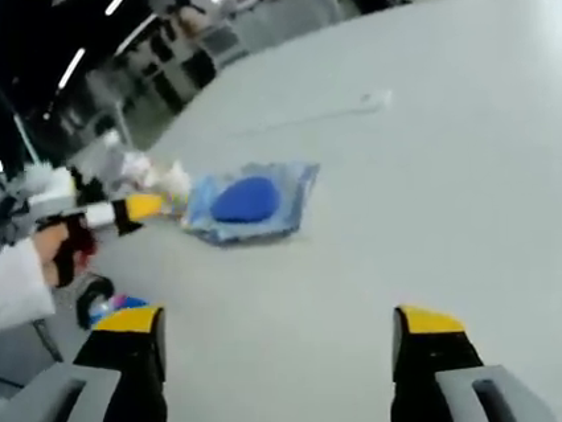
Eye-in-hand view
Operator: Work out how much farther the spot at [307, 72] lies from the camera than the spot at [115, 222] does. Use m. Use a full sentence.
Robot: Seen from the camera, the spot at [307, 72] lies further off than the spot at [115, 222] by about 0.307 m.
Operator: Work out how much farther the spot at [216, 134] lies from the camera than the spot at [173, 379] does. Use m. Use a full sentence.
Robot: Seen from the camera, the spot at [216, 134] lies further off than the spot at [173, 379] by about 0.361 m.
Operator: Work out how much farther the spot at [46, 109] lies from the camera than the spot at [438, 193] does. Use m. Use a full sentence.
Robot: Seen from the camera, the spot at [46, 109] lies further off than the spot at [438, 193] by about 2.849 m.
Operator: So how far away from us is the spot at [495, 105] in this picture? Use m. Use a full sentence.
Robot: The camera is separated from the spot at [495, 105] by 0.265 m.
Operator: Let me check the distance from the spot at [216, 134] to the spot at [46, 109]. Use m. Use a full sentence.
Robot: The estimated distance from the spot at [46, 109] to the spot at [216, 134] is 4.592 m.
